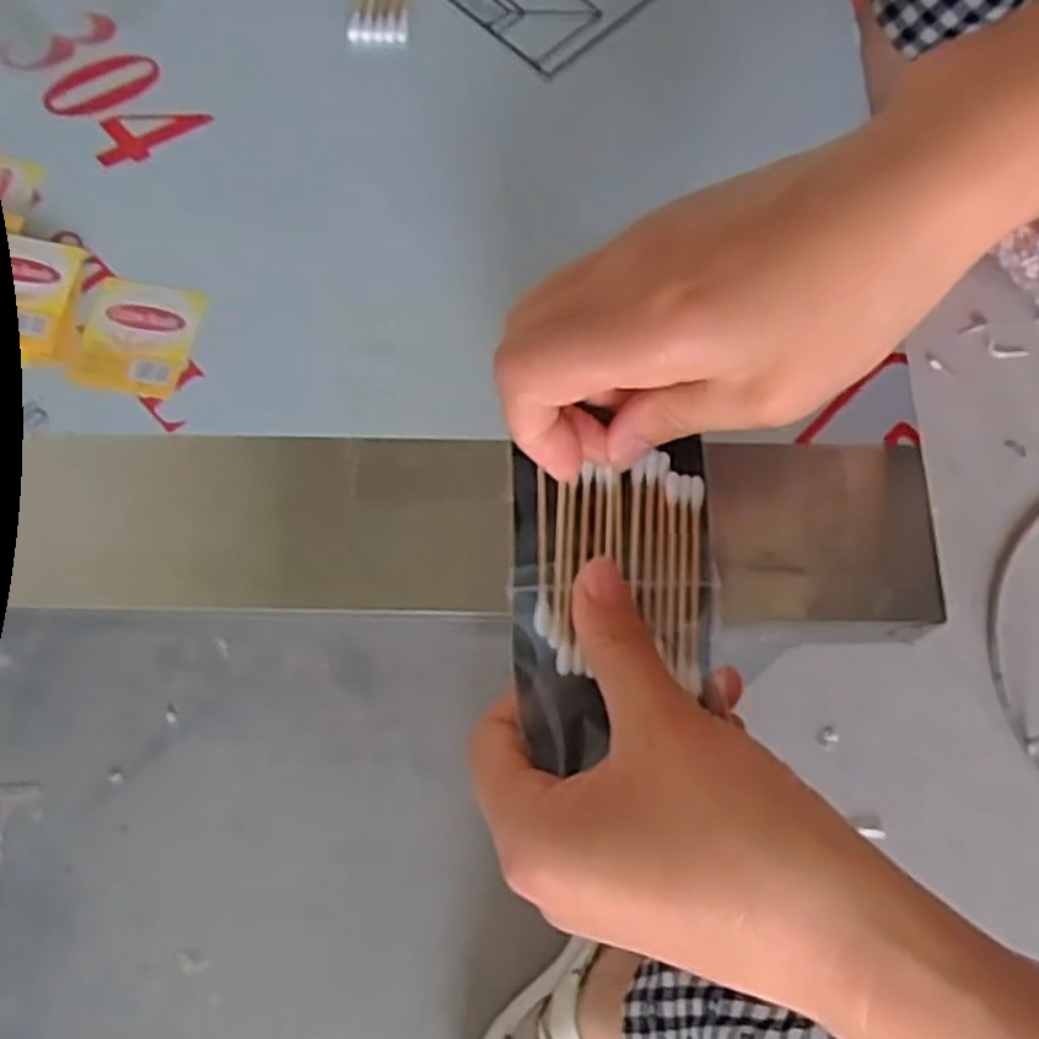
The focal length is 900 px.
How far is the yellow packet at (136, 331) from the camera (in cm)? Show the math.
Endpoints: (78, 323), (194, 348)
Actual size ≈ 4.1 cm
Apparent size = √((194 − 78)² + (348 − 323)²) = 119 px
Depth = focal length × actual size ÷ apparent size = 900 × 4.1 ÷ 119 = 31.0 cm
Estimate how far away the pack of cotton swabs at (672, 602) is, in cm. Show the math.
Endpoints: (522, 451), (537, 768)
Actual size ≈ 9.7 cm
Apparent size = √((537 − 522)² + (768 − 451)²) = 317 px
Depth = focal length × actual size ÷ apparent size = 900 × 9.7 ÷ 317 = 27.5 cm
